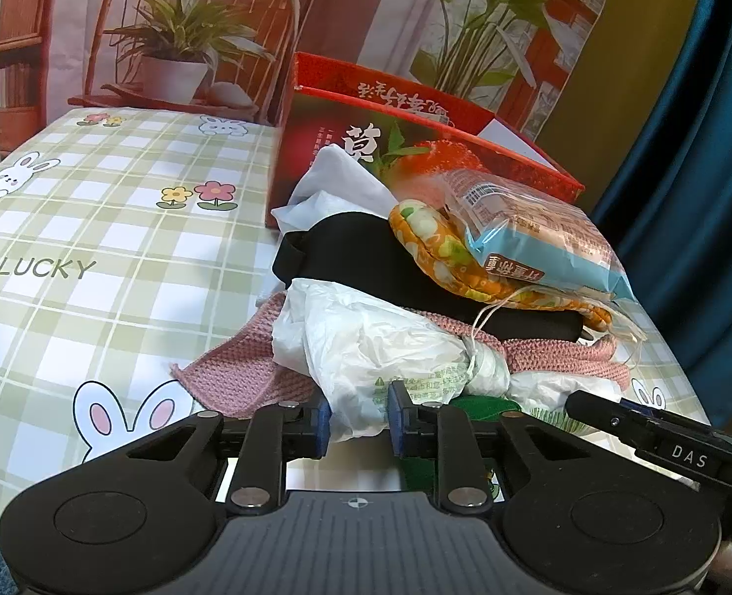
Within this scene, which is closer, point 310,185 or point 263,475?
point 263,475

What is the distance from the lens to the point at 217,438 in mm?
82

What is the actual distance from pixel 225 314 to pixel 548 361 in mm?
222

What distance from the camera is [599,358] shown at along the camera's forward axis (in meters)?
0.254

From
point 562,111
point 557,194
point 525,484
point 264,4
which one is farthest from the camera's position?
point 562,111

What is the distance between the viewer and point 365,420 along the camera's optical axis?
0.134 metres

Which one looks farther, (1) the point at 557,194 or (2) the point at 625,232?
(2) the point at 625,232

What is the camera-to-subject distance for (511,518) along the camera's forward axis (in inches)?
2.01

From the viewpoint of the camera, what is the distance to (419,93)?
0.440 meters

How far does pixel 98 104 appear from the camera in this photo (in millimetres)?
514

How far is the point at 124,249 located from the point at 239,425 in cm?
22.4

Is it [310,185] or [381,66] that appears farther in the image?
[381,66]

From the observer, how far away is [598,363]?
0.252 metres

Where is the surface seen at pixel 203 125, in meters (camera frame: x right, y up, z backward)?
(-0.223, 0.238, -0.435)

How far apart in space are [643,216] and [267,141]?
0.802 meters

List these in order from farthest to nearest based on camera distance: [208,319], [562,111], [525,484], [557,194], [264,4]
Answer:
[562,111]
[264,4]
[557,194]
[208,319]
[525,484]

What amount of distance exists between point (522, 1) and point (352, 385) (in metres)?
0.691

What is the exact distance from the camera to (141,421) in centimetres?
16.2

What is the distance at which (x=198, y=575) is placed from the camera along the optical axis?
0.124ft

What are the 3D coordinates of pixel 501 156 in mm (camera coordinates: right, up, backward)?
(120, 124, -293)

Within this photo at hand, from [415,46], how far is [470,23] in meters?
0.110

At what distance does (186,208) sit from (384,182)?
0.176 meters

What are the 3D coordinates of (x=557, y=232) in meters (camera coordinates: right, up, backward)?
(0.100, 0.034, -0.172)
